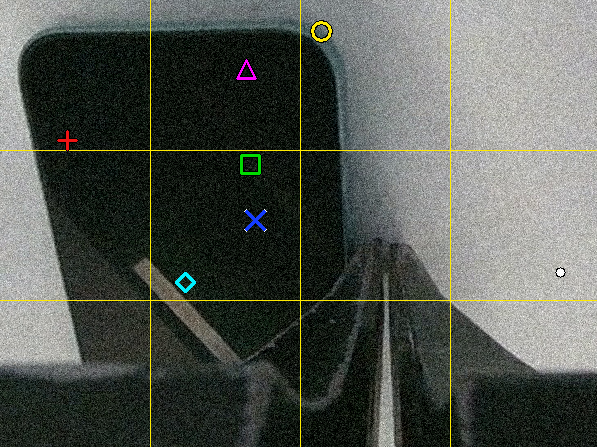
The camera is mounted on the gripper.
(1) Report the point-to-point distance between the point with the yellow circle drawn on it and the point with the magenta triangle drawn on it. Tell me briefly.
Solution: About 1.8 cm, straight-line.
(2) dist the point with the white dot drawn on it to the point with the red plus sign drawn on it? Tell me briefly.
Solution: Estimated: 11.7 cm.
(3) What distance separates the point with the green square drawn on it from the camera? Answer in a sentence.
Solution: Its depth is about 14.5 cm.
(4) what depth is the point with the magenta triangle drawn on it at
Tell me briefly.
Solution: Looks like 13.7 cm.
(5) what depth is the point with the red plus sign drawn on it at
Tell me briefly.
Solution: 15.3 cm, roughly.
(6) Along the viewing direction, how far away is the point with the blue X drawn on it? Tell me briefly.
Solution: Somewhere near 15.1 cm.
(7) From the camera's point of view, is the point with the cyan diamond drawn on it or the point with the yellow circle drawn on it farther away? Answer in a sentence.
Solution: The point with the cyan diamond drawn on it sits farther back.
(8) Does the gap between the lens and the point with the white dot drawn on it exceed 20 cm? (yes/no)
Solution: no
